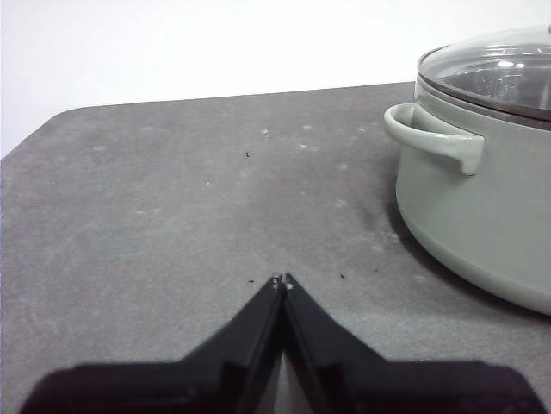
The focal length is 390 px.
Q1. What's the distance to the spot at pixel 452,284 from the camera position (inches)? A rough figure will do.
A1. 12 in

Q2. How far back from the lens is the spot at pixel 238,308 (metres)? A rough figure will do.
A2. 0.28 m

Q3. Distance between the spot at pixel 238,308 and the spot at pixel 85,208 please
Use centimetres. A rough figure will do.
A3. 23 cm

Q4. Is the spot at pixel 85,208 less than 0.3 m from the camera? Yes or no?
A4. no

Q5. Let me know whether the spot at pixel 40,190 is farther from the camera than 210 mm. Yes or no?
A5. yes

